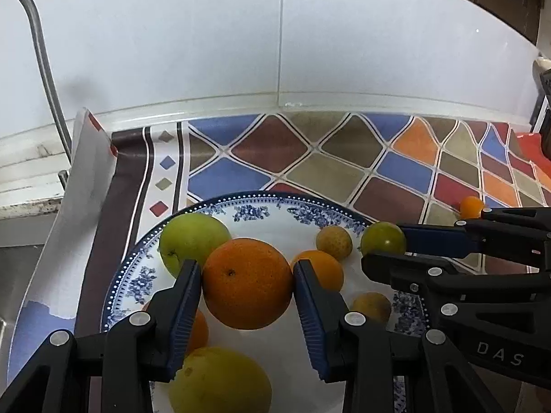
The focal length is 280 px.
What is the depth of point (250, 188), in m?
0.28
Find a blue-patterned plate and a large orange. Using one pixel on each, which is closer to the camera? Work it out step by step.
Blue-patterned plate: at (243, 211), depth ≈ 23.5 cm
Large orange: at (245, 275), depth ≈ 11.4 cm
Compare the depths: 11.4 < 23.5
Closer: large orange
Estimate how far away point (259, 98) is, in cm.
32.0
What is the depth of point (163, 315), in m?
0.08
